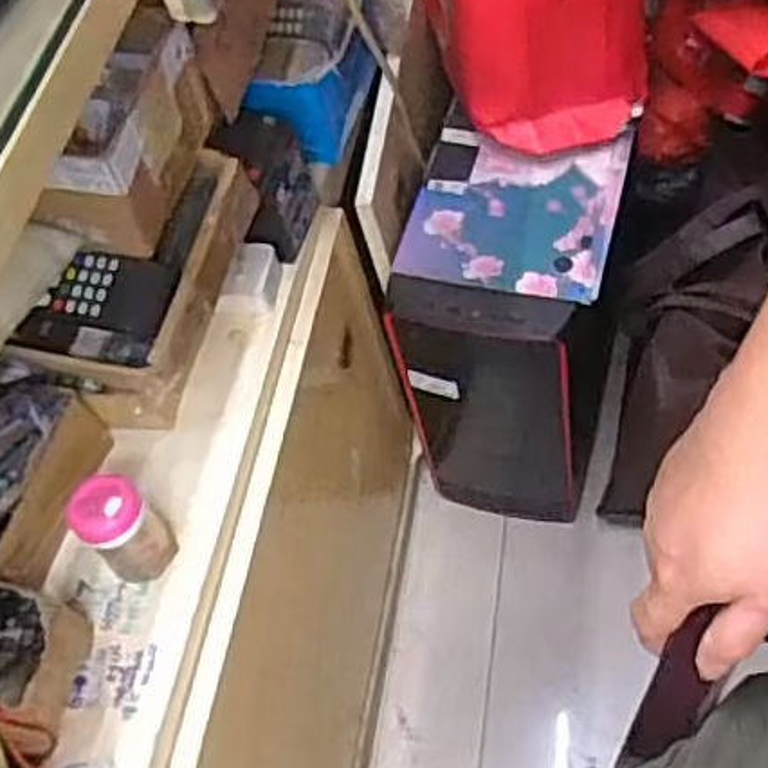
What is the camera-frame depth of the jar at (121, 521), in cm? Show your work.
Edges: (79, 484), (165, 570)
Physical span across the line of sight ≈ 7.9 cm
Span in the image = √((165 - 79)² + (570 - 484)²) = 122 px
Focal length ≈ 1010 px
Distance = focal length · physical span / span in the image = 1010 · 7.9 / 122 = 65.4 cm
